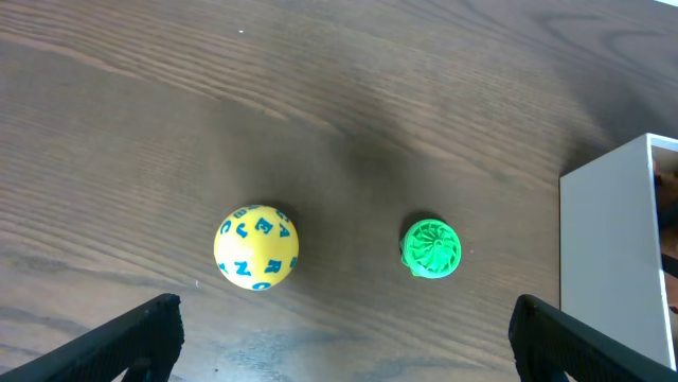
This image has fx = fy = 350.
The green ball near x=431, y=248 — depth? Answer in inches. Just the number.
11.8

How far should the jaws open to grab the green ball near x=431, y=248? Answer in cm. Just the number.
5.4

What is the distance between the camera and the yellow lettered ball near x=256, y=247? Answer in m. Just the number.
0.248

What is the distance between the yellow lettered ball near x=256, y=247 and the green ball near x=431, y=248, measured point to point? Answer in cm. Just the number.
15.0

